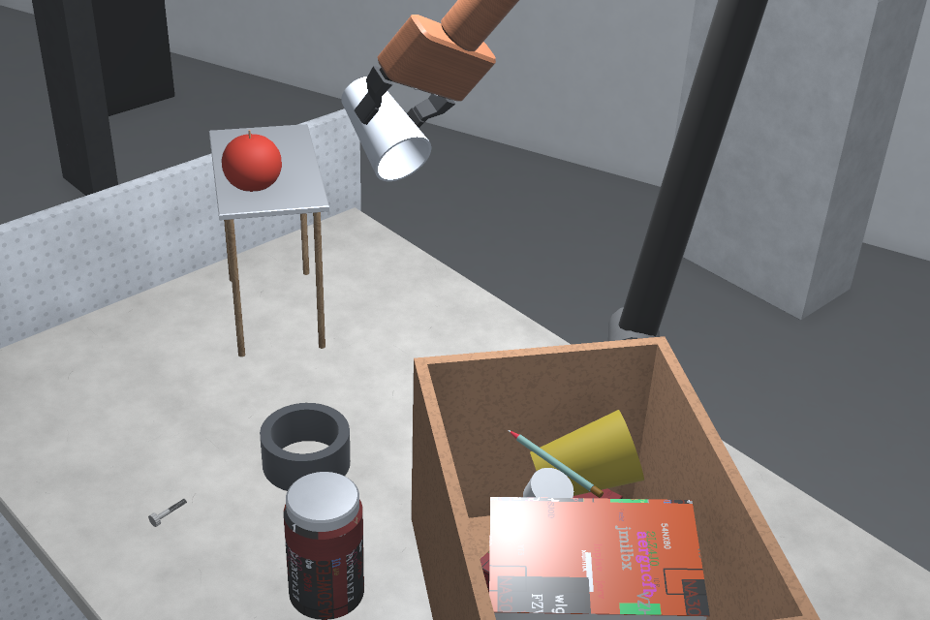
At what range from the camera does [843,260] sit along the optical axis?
3080 millimetres

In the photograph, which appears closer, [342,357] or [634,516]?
[634,516]

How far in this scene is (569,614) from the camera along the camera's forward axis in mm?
1018

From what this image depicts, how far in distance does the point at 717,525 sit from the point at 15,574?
3.579 feet

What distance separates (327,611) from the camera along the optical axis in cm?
117.3

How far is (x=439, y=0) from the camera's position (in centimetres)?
367.6

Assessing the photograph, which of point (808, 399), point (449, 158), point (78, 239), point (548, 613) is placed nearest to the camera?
point (548, 613)

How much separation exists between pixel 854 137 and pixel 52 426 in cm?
204.9

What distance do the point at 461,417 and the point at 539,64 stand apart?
2556 millimetres

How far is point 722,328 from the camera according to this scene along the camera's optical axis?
3.03 meters

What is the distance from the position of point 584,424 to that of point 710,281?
2030mm

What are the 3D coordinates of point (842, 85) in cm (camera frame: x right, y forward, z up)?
(85.9, 272.7, 51.1)

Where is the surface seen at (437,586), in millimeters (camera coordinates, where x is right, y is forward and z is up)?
(-26, 1141, -263)

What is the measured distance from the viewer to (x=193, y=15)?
4.19 meters

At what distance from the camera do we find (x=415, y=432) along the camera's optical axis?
1215 mm

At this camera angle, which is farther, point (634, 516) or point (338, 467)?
point (338, 467)

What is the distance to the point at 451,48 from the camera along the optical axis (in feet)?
3.94
